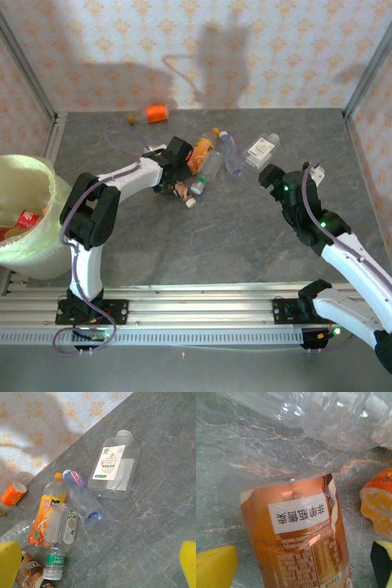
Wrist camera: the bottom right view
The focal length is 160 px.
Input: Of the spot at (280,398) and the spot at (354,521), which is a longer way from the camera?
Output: The spot at (354,521).
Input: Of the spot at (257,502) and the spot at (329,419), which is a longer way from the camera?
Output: The spot at (329,419).
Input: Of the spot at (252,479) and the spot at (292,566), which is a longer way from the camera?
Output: The spot at (252,479).
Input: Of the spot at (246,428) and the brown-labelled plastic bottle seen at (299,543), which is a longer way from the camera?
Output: The spot at (246,428).
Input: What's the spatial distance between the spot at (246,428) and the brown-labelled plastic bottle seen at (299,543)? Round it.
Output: Around 10 cm.
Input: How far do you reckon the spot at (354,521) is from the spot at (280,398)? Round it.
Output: Around 11 cm.
